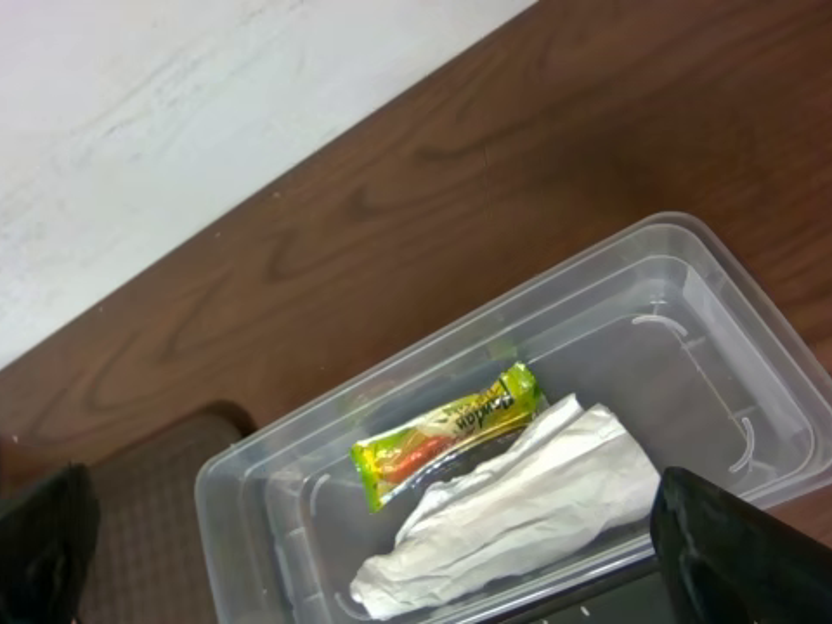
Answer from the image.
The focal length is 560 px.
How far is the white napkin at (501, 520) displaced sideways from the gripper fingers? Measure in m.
To line the gripper up with the white napkin at (501, 520), it needs to move 0.078 meters to the right.
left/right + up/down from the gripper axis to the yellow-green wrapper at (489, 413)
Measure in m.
Aligning the claw with the yellow-green wrapper at (489, 413) in the end effector's frame takes 0.075 meters to the right and 0.135 meters down.
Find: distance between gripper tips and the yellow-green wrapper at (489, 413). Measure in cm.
The yellow-green wrapper at (489, 413) lies roughly 27.2 centimeters from the fingertips.
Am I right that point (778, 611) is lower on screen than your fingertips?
Yes.
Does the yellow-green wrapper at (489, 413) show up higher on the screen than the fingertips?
Yes.
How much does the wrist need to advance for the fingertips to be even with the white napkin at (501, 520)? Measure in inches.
The forward distance from the fingertips along the tool axis to the white napkin at (501, 520) is 7.0 inches.
